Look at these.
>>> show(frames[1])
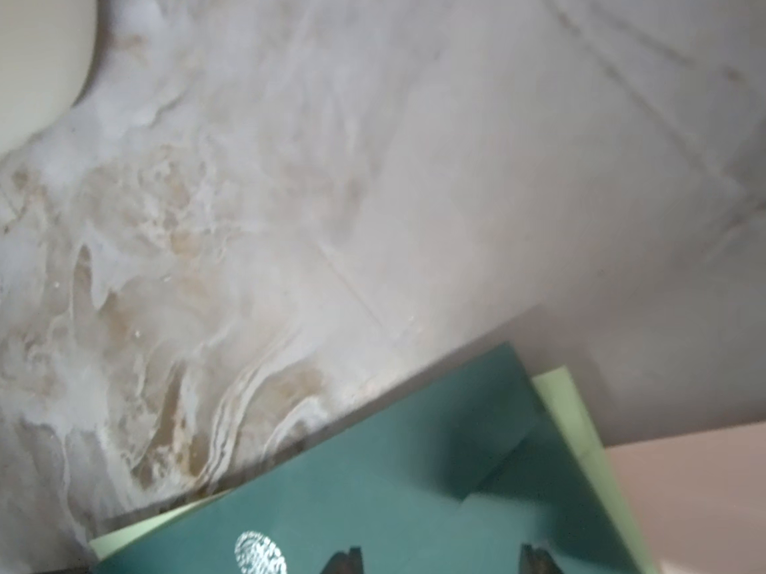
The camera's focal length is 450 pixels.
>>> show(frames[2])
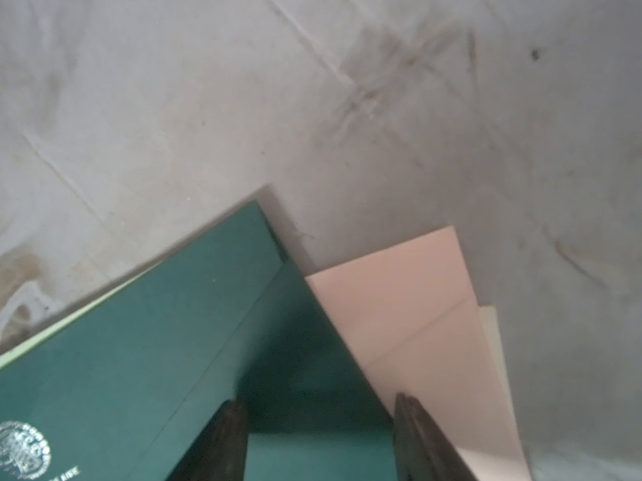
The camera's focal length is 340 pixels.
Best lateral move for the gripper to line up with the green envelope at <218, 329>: left.
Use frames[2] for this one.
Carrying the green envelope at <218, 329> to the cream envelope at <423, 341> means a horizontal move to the right in the frame.
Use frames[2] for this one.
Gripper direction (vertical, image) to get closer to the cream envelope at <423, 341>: up.
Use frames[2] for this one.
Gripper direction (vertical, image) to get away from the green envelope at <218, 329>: down.
